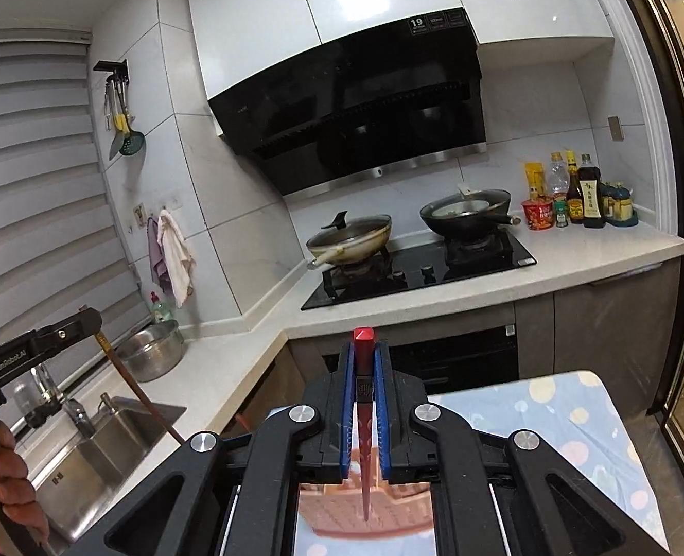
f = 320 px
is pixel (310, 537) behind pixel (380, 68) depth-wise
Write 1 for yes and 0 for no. 0
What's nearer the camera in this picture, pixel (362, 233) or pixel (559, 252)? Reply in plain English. That's pixel (559, 252).
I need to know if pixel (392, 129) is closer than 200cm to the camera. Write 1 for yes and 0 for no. 1
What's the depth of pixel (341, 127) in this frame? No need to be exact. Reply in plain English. Roughly 108cm from the viewpoint.
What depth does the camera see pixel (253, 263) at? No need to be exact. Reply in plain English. The camera is 113cm from pixel (253, 263).
